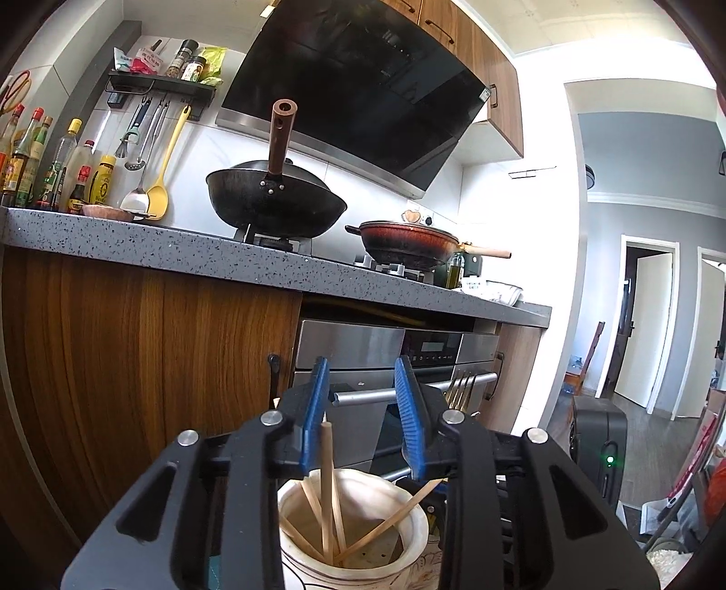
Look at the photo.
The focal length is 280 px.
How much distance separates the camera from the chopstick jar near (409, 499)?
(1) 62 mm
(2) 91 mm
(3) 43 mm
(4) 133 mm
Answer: (4) 133 mm
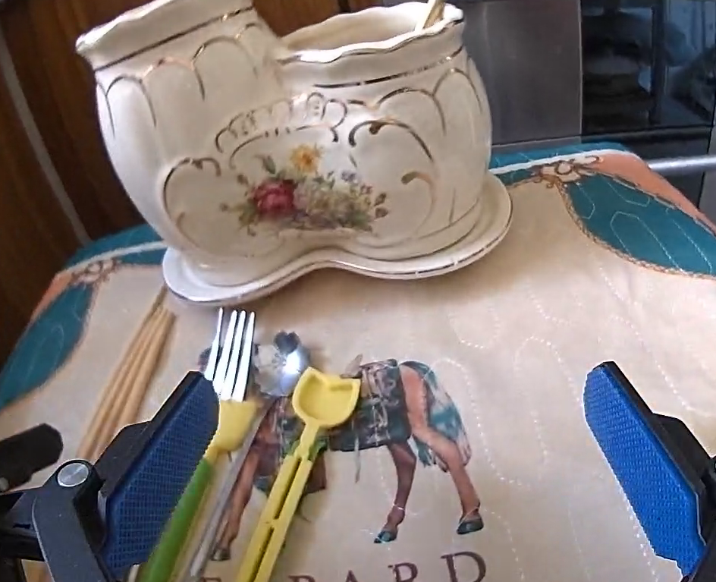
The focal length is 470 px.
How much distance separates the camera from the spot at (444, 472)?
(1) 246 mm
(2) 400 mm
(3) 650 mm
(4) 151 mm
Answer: (4) 151 mm
